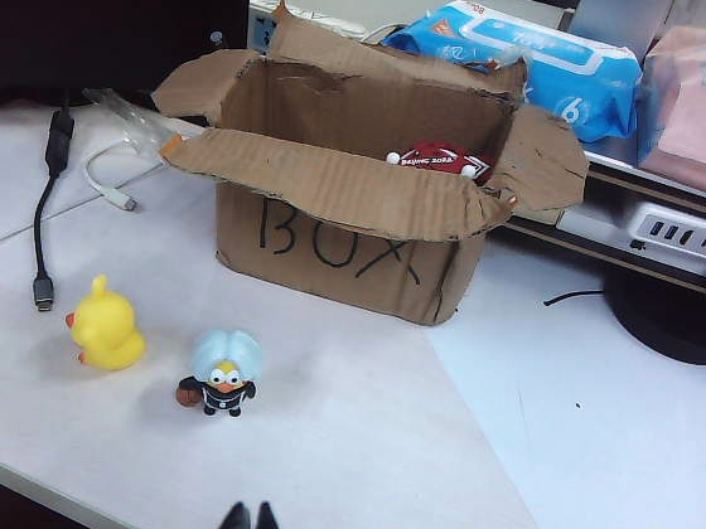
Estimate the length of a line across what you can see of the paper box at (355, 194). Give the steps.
Real size ≈ 20.0 cm
Edge pixels: (330, 297), (391, 50)
Size in pixels = √((391 − 330)² + (297 − 50)²) = 254 px
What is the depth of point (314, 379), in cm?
38.6
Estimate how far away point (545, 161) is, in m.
0.369
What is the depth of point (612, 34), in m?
0.526
